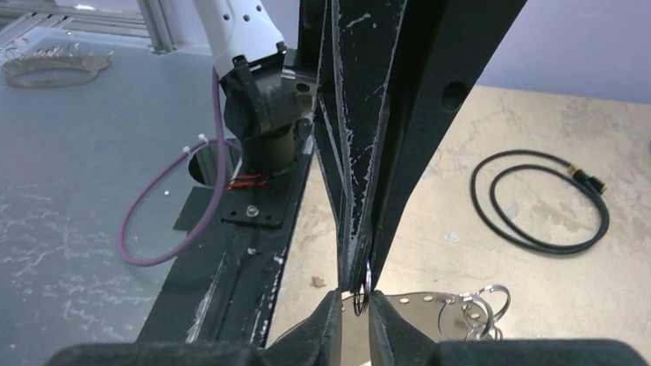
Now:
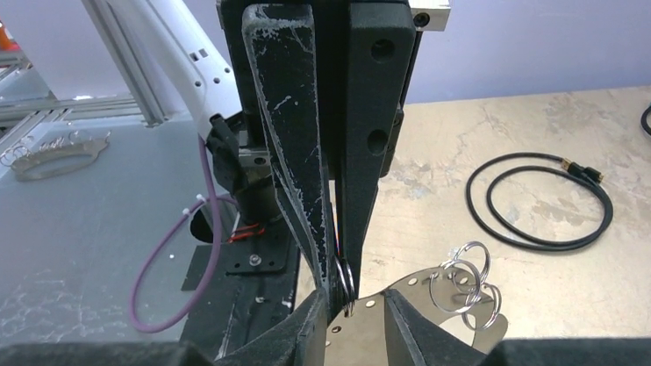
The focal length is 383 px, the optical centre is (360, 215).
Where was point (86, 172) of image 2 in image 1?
[83, 89]
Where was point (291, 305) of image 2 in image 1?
[283, 261]
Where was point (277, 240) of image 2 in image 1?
[277, 194]
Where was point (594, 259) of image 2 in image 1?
[583, 267]
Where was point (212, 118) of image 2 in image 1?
[235, 59]
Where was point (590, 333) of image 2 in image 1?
[567, 336]
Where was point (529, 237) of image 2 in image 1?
[525, 235]
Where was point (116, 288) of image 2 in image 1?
[105, 215]
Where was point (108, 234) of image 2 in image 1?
[102, 159]
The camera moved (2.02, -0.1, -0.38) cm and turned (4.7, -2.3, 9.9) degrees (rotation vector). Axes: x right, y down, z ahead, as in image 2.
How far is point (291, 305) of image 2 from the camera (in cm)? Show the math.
In image 1: (283, 261)
Lens distortion: small
Corrected for the turn = (283, 261) rotated by (-4.7, 2.3, -9.9) degrees = (310, 304)
Shift in x = 310 - 291 = 19 px
Pixels from centre = 310 - 360 = -50 px
Depth = (focal length * move right - pixels from centre * move ahead) / shift = (383 * 2.02 - (-50) * (-0.38)) / 19 = (773.66 - 19) / 19 = 754.66 / 19 = 39.7 cm
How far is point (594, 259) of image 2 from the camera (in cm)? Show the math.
In image 1: (583, 267)
Lens distortion: small
Corrected for the turn = (583, 267) rotated by (-4.7, 2.3, -9.9) degrees = (615, 259)
Shift in x = 615 - 594 = 21 px
Pixels from centre = 615 - 360 = 255 px
Depth = (focal length * move right - pixels from centre * move ahead) / shift = (383 * 2.02 - 255 * (-0.38)) / 21 = (773.66 - (-96.9)) / 21 = 870.56 / 21 = 41.5 cm
